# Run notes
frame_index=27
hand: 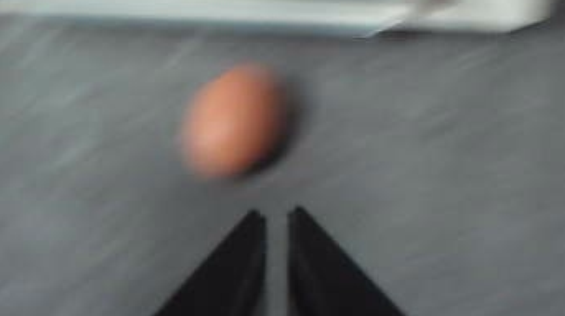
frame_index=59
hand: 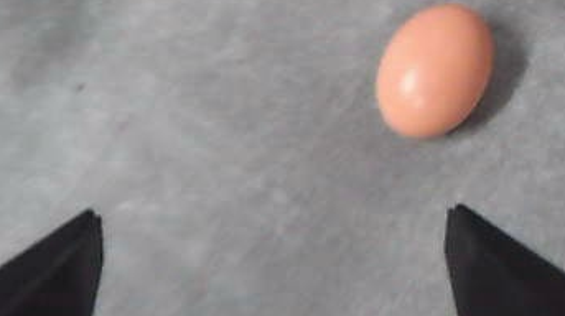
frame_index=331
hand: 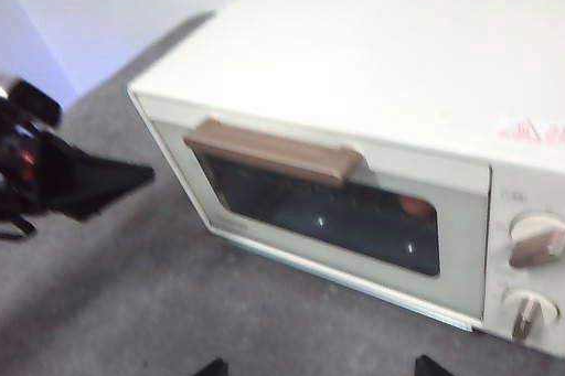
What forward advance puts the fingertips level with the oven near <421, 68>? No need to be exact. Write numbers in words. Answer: two hundred forty-four millimetres
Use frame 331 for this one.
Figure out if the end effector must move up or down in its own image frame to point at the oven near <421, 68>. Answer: up
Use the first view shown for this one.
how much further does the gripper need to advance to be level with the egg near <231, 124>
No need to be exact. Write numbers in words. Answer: two hundred seventeen millimetres
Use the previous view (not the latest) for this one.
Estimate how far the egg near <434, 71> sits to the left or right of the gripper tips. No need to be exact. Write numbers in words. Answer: right: sixty-three millimetres
